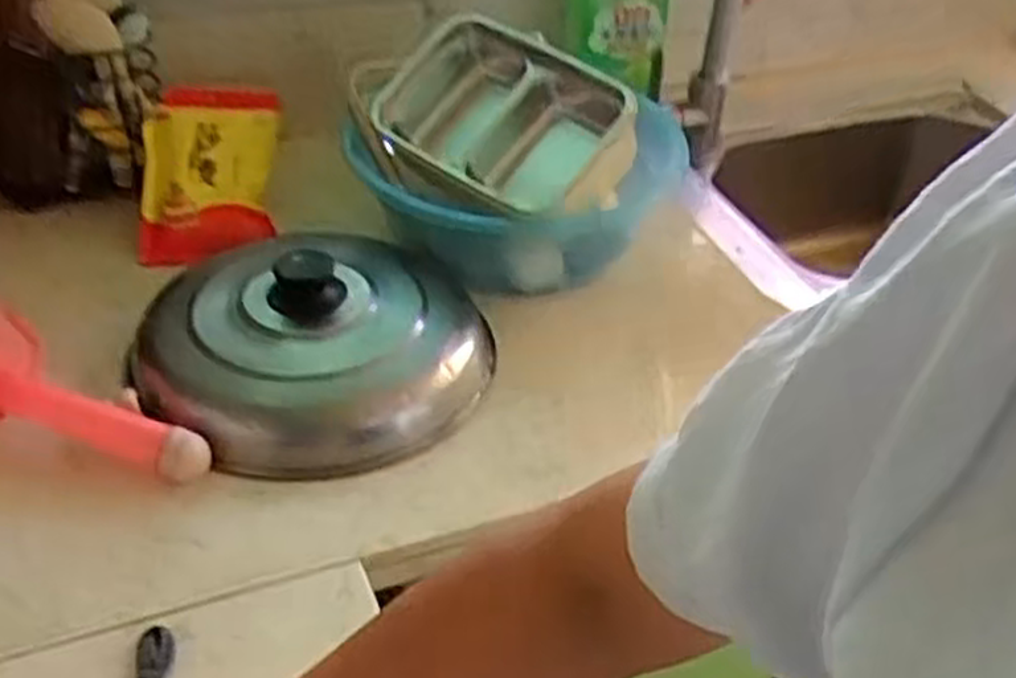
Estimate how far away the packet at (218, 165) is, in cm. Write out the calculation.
Edges: (186, 86), (186, 264)
Real span ≈ 16.5 cm
Span in the image = 264 − 86 = 178 px
Focal length ≈ 1020 px
Distance from the camera = focal length × real span ÷ span in the image = 1020 × 16.5 ÷ 178 = 94.6 cm
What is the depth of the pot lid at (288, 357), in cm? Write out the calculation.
Edges: (125, 359), (496, 359)
Real span ≈ 28.4 cm
Span in the image = 496 − 125 = 371 px
Distance from the camera = focal length × real span ÷ span in the image = 1020 × 28.4 ÷ 371 = 78.1 cm
